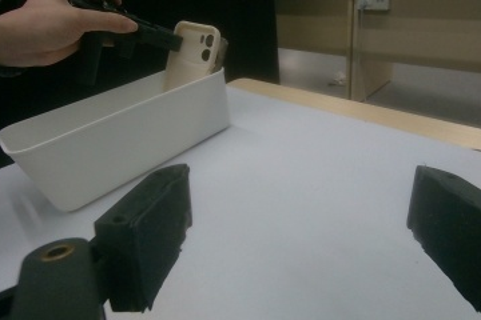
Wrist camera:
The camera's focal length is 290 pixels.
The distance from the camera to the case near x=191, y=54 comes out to 44 cm.
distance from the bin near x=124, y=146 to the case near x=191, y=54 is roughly 18 cm
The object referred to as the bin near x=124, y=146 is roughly 25 cm long.
